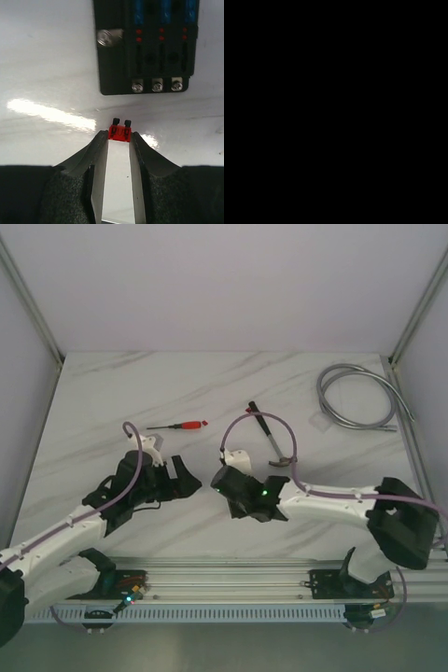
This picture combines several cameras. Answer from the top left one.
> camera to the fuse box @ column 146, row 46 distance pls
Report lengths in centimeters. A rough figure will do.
12
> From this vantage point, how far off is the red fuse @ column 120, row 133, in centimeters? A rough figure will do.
15
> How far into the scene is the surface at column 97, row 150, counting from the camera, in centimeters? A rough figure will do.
10
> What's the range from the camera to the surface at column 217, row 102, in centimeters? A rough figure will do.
15
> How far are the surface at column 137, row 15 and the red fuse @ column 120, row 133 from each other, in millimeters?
85
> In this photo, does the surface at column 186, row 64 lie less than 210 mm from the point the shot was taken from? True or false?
true
